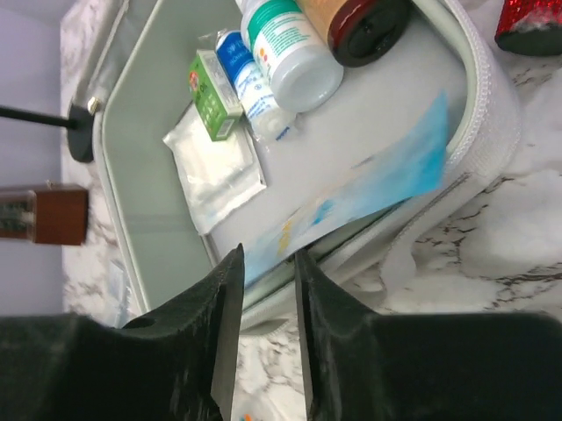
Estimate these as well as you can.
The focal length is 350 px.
- how far sideways is the red cylinder @ <529, 28> from the tool tip
(in meters) No need to be exact.
= right 0.10
- What's the camera depth reading for the brown bottle @ <360, 30> (meters)? No need to be exact.
= 0.18
- Which side of the fingers is the brown bottle @ <360, 30> on, and how far over (meters)? No need to be exact.
= right 0.05
- In gripper-forward terms, how far away is the red cylinder @ <529, 28> from the tips (meters)? No need to be exact.
= 0.06
